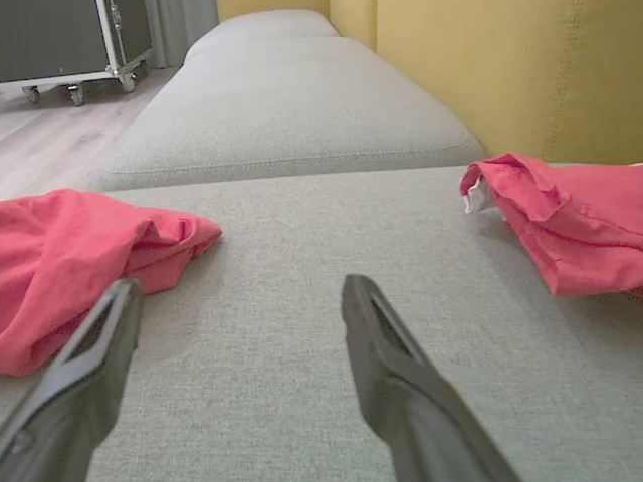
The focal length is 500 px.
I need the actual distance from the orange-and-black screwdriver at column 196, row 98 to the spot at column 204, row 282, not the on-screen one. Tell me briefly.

I'd need a view that shows the orange-and-black screwdriver, and this one doesn't.

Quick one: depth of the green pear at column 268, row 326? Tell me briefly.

I can't see the green pear here.

